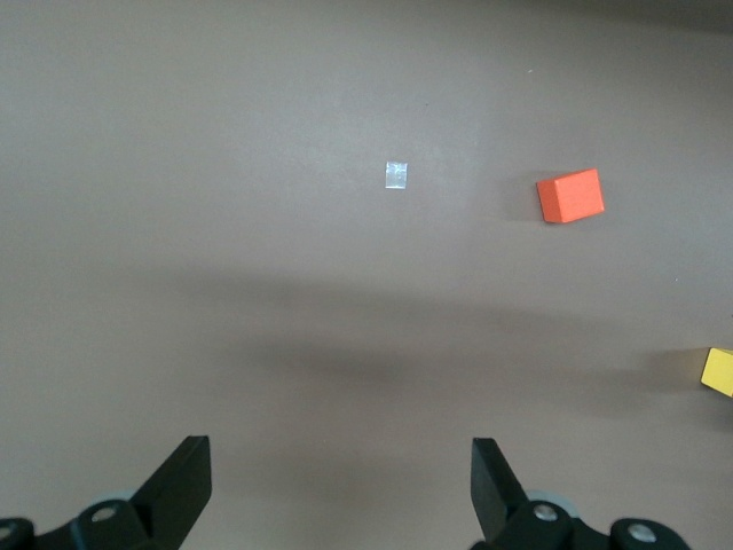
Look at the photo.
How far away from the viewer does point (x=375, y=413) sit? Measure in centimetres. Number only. 56.5
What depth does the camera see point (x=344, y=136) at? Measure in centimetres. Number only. 50.8
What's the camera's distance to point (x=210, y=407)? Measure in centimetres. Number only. 55.3
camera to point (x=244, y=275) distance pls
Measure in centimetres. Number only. 52.9
